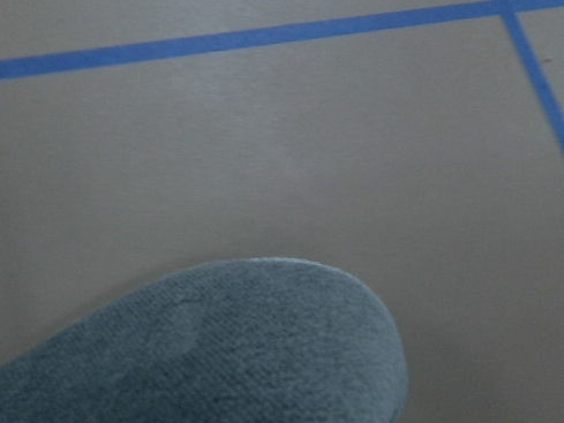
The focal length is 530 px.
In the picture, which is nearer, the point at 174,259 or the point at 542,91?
the point at 174,259

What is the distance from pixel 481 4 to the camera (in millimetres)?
290

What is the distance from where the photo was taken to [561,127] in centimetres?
27.1

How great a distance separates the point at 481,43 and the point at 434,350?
0.166 meters

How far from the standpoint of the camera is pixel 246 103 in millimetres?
247

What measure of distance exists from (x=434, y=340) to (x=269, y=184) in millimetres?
96

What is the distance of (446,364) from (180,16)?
200 mm

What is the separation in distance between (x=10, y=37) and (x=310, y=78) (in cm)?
13.7

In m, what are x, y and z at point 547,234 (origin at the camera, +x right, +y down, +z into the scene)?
(0.125, 0.011, 0.249)

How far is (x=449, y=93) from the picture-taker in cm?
26.7

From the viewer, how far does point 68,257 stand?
0.695ft

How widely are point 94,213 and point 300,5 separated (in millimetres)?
146

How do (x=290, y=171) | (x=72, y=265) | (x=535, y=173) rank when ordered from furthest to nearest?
(x=535, y=173), (x=290, y=171), (x=72, y=265)

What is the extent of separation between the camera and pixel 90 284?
8.26 inches

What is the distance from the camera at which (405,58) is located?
269 millimetres

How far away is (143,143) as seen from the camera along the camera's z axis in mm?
232

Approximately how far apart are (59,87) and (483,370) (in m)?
0.219

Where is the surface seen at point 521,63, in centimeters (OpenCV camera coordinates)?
(12.9, -7.9, 28.1)

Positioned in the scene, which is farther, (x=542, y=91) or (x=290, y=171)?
(x=542, y=91)

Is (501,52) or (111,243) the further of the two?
(501,52)

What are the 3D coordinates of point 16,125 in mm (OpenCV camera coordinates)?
(-111, -36, 226)

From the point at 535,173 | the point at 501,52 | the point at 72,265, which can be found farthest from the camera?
the point at 501,52

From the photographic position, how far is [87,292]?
0.209 m
